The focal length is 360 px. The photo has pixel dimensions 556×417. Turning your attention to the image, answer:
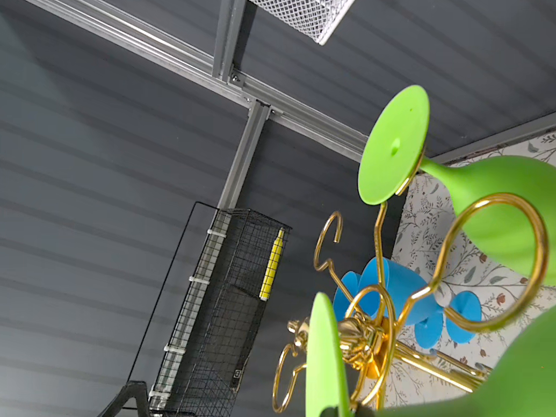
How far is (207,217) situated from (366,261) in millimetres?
364

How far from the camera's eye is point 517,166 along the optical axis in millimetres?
220

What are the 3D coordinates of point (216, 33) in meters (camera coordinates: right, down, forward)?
(-0.093, -0.267, 0.635)

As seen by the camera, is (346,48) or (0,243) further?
(0,243)

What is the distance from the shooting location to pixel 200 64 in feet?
2.51

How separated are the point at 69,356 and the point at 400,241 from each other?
2.120 ft

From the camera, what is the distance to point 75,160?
28.64 inches

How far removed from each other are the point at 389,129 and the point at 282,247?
430 millimetres

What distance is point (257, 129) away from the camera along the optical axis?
0.78m

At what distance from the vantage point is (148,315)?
72.6 centimetres

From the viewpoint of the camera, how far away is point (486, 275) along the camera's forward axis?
1.600 feet

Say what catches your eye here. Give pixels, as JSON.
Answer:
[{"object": "disc", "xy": [325, 354]}]

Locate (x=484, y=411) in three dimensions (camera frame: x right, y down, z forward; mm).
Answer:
(63, 58, 99)

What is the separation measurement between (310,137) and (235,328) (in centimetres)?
42.2

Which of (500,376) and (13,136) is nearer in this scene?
(500,376)

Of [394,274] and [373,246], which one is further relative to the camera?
[373,246]

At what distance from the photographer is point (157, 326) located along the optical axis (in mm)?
725

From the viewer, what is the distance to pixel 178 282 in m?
0.74
